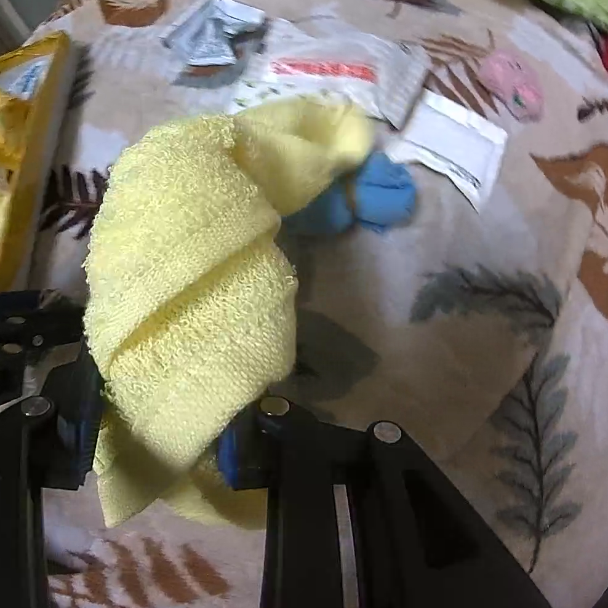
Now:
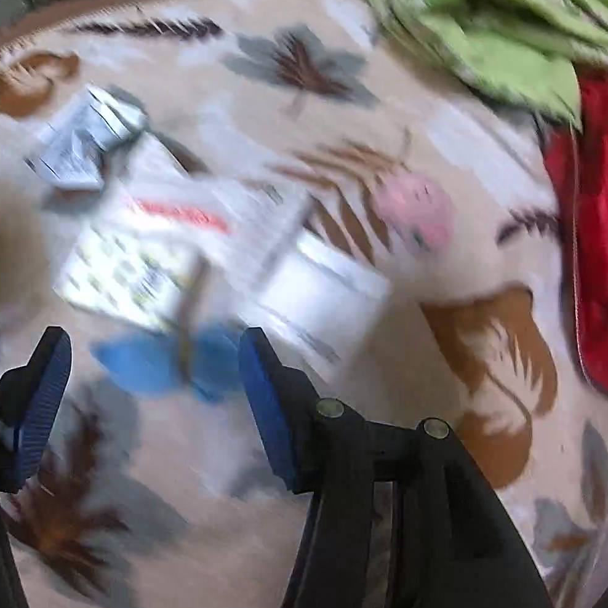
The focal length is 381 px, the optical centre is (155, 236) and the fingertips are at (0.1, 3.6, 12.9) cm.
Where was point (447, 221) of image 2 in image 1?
[539, 89]
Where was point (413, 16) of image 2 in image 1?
out of view
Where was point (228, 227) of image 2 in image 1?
[374, 72]
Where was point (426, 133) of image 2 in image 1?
[505, 34]
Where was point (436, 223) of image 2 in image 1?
[531, 87]
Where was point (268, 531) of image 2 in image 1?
[457, 349]
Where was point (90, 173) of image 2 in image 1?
[225, 51]
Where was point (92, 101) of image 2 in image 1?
[216, 1]
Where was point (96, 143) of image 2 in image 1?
[227, 30]
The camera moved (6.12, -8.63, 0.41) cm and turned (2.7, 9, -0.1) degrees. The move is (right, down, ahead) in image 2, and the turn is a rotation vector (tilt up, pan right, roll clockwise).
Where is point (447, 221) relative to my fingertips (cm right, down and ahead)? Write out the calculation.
In image 1: (539, 89)
Lens distortion: too large to triangulate
Depth ≈ 18.6 cm
Right of the camera ≈ 18.3 cm
Down from the camera ≈ -1.0 cm
From the fingertips = (right, down, depth) − fingertips = (18.3, -1.0, 18.6) − (0.1, 3.6, 12.9) = (18.2, -4.6, 5.7) cm
Between the fingers? no
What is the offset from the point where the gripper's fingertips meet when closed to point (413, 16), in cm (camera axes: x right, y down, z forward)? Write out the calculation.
In image 1: out of view, so can't triangulate
Depth ≈ 18.3 cm
Right of the camera ≈ 17.8 cm
Down from the camera ≈ -15.1 cm
From the fingertips = (right, down, depth) − fingertips = (17.8, -15.1, 18.3) − (0.1, 3.6, 12.9) = (17.7, -18.7, 5.4) cm
Between the fingers? no
